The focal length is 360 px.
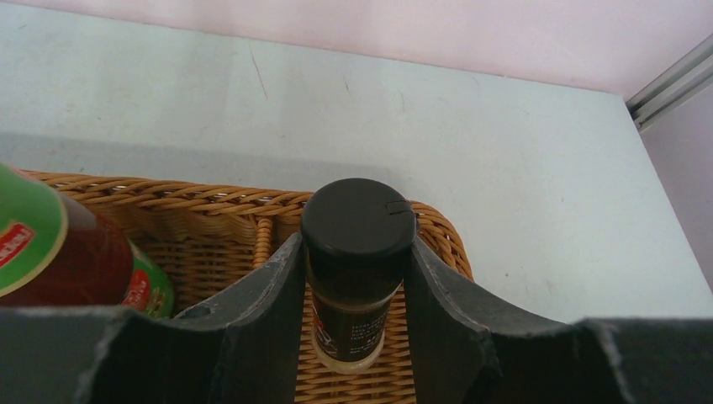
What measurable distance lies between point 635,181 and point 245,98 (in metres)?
0.40

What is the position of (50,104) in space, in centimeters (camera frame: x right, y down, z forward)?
(-24.0, -7.5, 27.8)

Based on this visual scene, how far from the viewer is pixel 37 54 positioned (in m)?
0.29

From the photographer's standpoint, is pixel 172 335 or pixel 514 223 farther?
pixel 514 223

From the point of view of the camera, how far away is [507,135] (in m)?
0.37

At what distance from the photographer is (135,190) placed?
0.20 m

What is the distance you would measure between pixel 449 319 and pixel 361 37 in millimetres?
341

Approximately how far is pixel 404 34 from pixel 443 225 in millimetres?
222

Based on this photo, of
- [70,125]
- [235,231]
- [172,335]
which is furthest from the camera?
[70,125]

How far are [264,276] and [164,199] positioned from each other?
0.14m

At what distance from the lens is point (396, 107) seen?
352 mm

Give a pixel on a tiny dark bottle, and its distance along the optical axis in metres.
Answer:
(356,220), 0.125 metres

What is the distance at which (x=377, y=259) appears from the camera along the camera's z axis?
0.382 feet

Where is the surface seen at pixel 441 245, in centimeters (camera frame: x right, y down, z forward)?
(5.1, 2.7, 22.7)

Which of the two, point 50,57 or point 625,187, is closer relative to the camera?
point 50,57

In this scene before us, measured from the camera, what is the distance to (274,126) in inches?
12.31

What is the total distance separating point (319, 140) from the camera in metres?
0.32

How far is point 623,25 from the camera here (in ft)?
1.18
